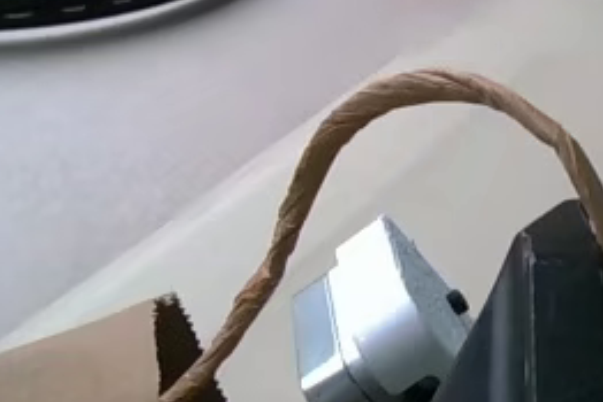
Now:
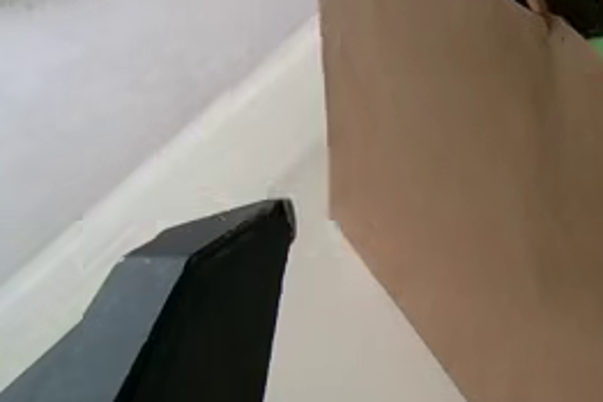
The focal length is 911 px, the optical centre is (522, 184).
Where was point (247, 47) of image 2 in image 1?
[164, 185]
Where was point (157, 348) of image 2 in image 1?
on the gripper
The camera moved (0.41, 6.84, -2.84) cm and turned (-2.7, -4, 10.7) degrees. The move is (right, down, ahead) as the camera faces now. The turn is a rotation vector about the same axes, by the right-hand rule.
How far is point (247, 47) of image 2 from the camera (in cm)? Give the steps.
In image 1: (164, 185)
Lens distortion: small
With the camera's turn undone = (164, 185) rotated by (2.7, 4, -10.7) degrees = (238, 202)
Disparity in y = 202 - 47 = 155 px
Pixels from centre = 202 - 184 = 18 px
Depth = (focal length · move down - pixels from centre · move ahead) / disparity = (911 · 6.84 - 18 · (-2.84)) / 155 = (6231.24 - (-51.12)) / 155 = 6282.36 / 155 = 40.5 cm
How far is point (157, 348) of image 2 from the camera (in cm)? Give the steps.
In image 1: it moves with the camera, so can't triangulate
Estimated depth ≈ 6.9 cm
